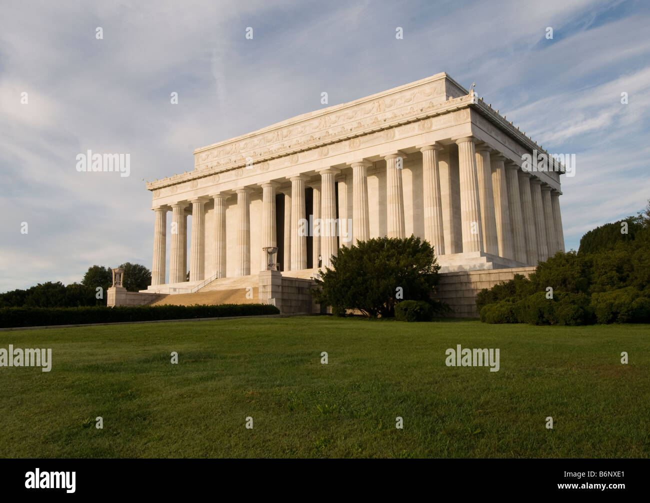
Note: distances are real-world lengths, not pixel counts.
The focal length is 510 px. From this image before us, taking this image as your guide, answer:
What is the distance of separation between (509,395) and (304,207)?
48819 mm

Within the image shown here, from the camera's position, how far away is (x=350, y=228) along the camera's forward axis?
5497 centimetres

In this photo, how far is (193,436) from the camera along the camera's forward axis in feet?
22.4

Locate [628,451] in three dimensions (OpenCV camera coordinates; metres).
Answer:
(3.58, 2.36, 6.06)

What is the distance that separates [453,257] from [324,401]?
37.2 meters

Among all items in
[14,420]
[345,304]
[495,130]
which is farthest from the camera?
[495,130]

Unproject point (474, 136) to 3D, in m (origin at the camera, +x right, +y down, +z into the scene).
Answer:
(13.18, -10.16, 45.34)

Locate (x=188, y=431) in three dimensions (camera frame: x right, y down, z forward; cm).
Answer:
(-186, 247, 702)

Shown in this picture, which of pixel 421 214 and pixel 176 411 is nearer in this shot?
pixel 176 411

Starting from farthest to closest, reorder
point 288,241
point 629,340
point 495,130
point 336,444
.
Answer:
point 288,241
point 495,130
point 629,340
point 336,444

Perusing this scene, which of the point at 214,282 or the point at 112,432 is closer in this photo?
the point at 112,432

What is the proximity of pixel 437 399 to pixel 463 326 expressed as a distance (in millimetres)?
15139

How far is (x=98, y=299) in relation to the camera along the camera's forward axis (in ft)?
173

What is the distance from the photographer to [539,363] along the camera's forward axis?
36.2 feet

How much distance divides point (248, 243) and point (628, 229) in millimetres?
37739

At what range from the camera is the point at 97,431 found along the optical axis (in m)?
7.23

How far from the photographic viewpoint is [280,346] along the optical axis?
47.7 ft

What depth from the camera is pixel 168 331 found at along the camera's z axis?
1967 centimetres

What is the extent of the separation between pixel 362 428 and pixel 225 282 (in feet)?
160

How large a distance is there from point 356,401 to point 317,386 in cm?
119

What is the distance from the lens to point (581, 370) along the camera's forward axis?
10297 millimetres

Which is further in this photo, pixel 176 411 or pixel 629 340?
pixel 629 340

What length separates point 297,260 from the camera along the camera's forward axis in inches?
2122
